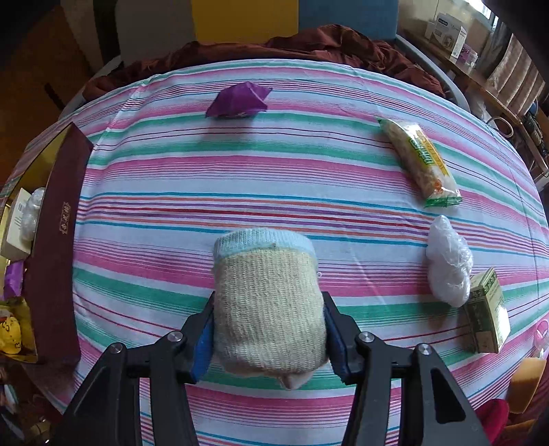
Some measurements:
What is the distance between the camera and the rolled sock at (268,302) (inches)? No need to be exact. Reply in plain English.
From the lens, the rolled sock at (268,302) is about 3 inches away.
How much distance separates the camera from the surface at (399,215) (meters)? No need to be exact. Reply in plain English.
Seen from the camera, the surface at (399,215) lies at a depth of 0.15 meters.
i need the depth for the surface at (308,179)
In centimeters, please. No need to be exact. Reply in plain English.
Relative to the camera, the surface at (308,179) sits at a depth of 16 centimeters.
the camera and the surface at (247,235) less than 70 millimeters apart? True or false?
false
